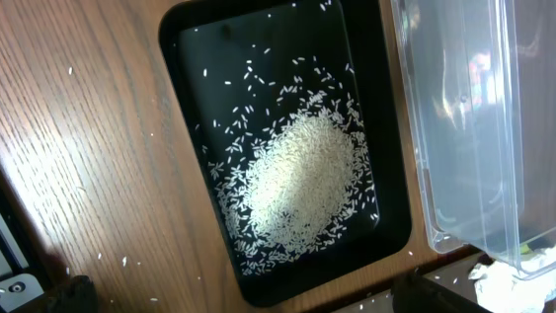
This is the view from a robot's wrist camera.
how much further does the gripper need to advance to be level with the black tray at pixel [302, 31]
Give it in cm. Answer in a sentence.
In the pointing direction, the distance still to close between the jaws and the black tray at pixel [302, 31] is 25.5 centimetres.
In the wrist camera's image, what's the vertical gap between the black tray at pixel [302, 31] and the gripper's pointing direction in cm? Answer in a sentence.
For the arm to point straight at the black tray at pixel [302, 31], its up/down shift in the gripper's own frame is 6.5 centimetres up.
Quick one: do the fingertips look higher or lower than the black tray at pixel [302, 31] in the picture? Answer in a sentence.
The fingertips are lower in the picture.
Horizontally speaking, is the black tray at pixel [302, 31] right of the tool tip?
Yes
